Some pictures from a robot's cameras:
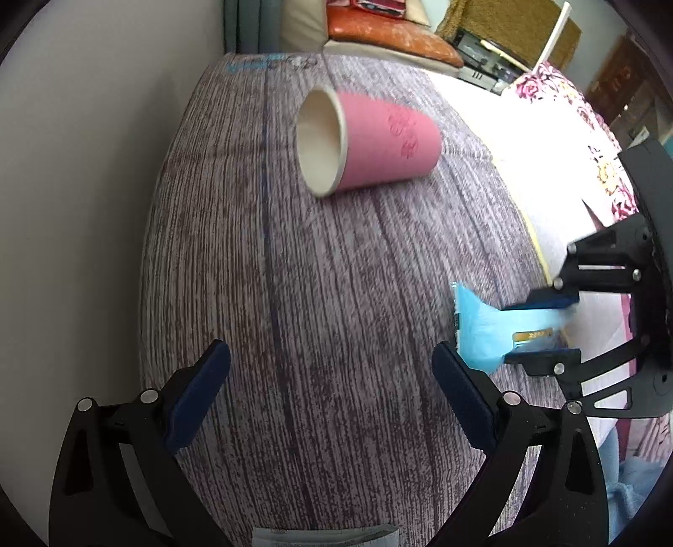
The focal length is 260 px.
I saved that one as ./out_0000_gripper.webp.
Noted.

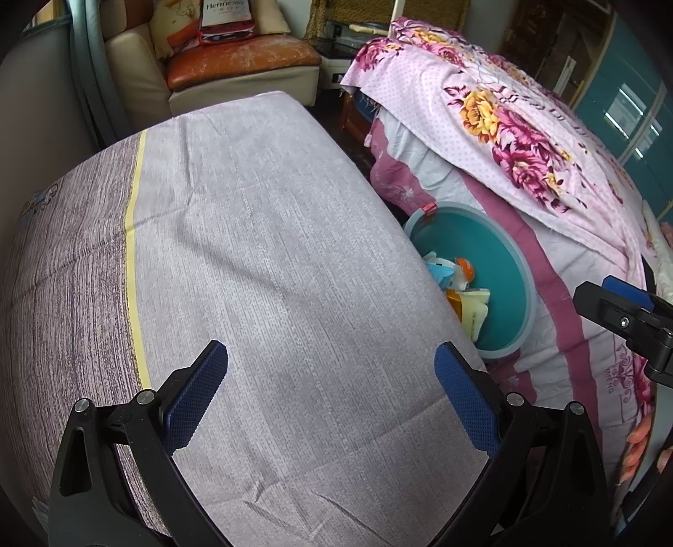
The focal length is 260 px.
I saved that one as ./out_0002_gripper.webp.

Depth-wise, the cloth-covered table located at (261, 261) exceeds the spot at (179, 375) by 13.0cm.
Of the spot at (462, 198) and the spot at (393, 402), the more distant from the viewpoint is the spot at (462, 198).
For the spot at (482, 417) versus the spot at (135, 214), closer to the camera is the spot at (482, 417).
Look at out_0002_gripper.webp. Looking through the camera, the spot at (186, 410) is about 6.8cm away.
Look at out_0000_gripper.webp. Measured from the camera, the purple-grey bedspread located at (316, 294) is 14.8cm away.
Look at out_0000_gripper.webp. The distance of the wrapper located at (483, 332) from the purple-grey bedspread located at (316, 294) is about 9.8cm.
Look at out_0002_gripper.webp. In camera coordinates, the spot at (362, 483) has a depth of 13.5cm.
